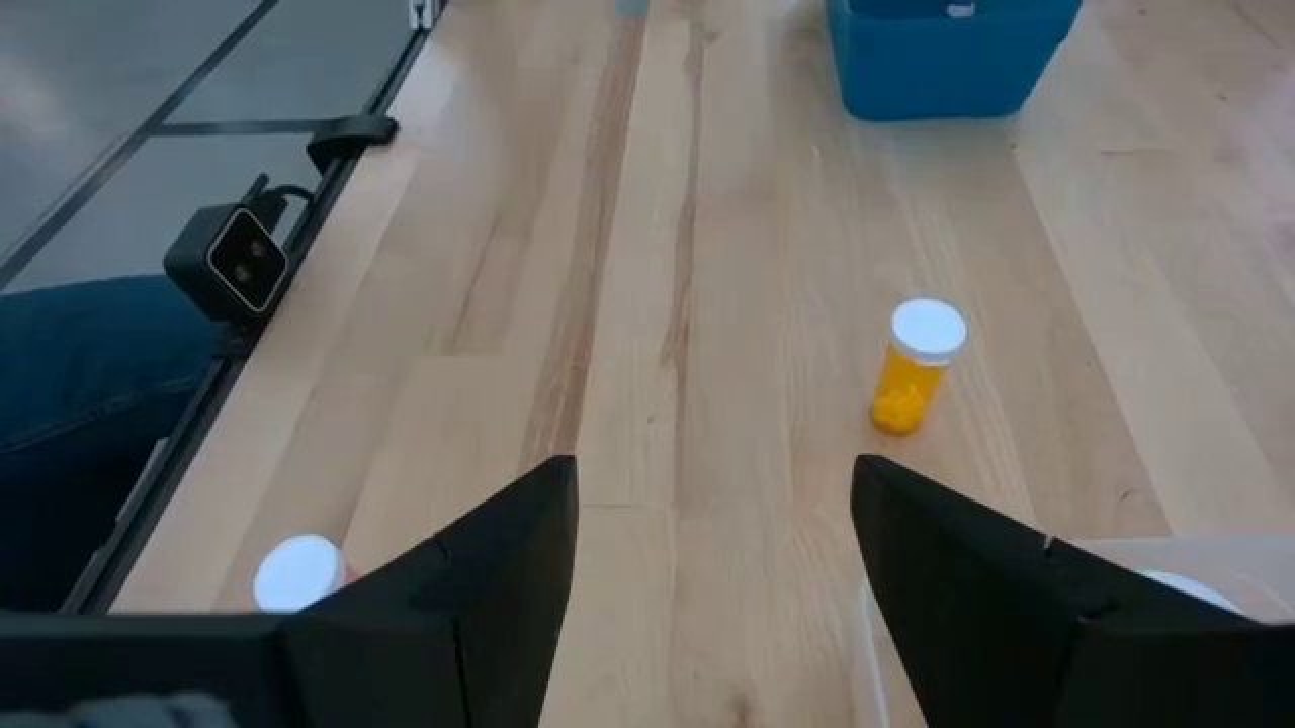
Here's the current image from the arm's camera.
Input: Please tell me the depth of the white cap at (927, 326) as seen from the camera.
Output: ~23.7 centimetres
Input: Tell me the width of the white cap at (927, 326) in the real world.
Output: ~2.6 centimetres
